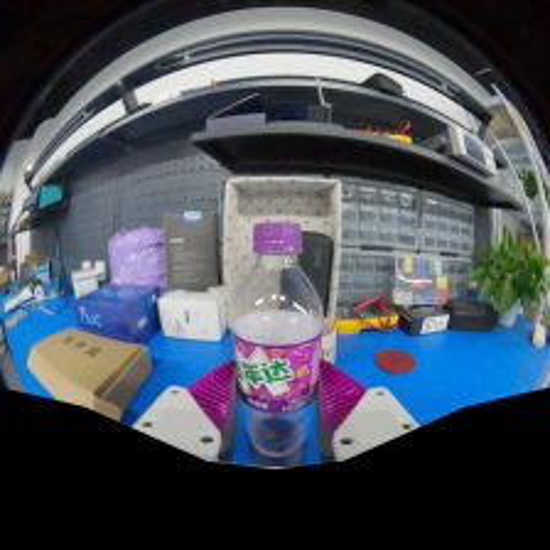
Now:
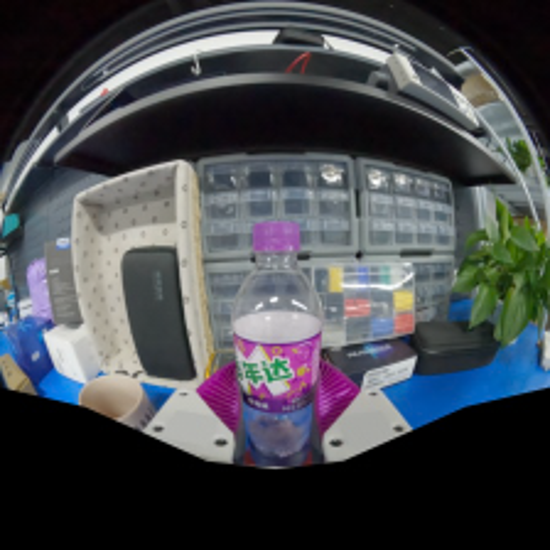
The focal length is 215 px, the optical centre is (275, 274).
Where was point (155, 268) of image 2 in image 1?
[318, 247]
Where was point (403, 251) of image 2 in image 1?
[441, 252]
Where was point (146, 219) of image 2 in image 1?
[291, 210]
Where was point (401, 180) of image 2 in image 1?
[444, 206]
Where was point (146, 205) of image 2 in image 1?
[290, 200]
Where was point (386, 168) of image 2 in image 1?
[436, 197]
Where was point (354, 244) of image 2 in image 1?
[416, 244]
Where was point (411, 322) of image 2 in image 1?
[445, 297]
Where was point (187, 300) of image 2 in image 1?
[338, 269]
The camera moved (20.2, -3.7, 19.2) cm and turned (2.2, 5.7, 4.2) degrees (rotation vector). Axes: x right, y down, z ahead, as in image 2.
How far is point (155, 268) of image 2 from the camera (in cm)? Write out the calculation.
In image 1: (318, 247)
Lens distortion: too large to triangulate
Depth ≈ 25.8 cm
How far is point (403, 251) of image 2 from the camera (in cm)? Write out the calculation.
In image 1: (441, 252)
Lens distortion: too large to triangulate
Depth ≈ 37.4 cm
